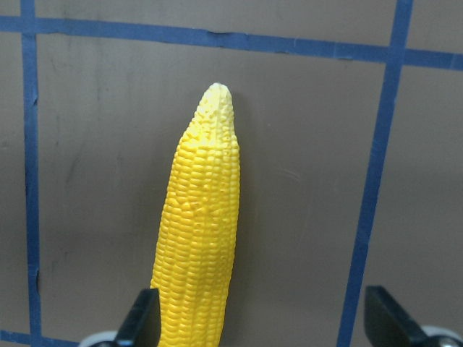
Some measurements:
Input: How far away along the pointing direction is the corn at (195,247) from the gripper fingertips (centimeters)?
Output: 3.4 cm
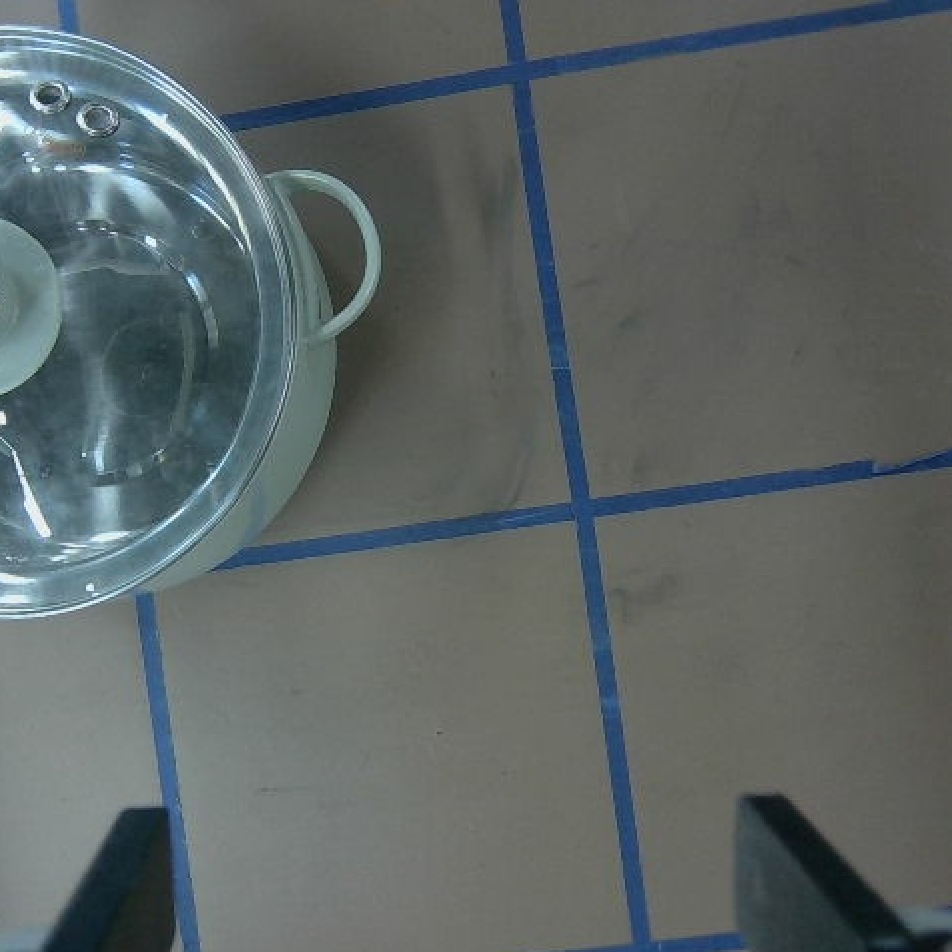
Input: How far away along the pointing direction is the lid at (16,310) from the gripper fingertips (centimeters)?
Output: 18.6 cm
